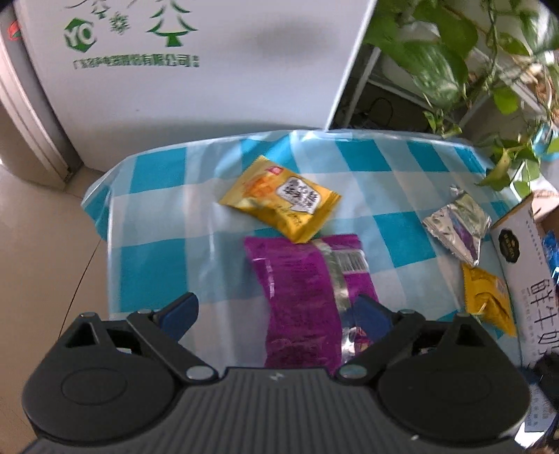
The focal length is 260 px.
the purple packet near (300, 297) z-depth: 149 millimeters
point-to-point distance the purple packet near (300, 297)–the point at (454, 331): 91 millimeters
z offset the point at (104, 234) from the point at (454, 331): 187 millimeters
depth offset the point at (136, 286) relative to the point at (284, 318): 30 millimeters
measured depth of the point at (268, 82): 237 millimeters
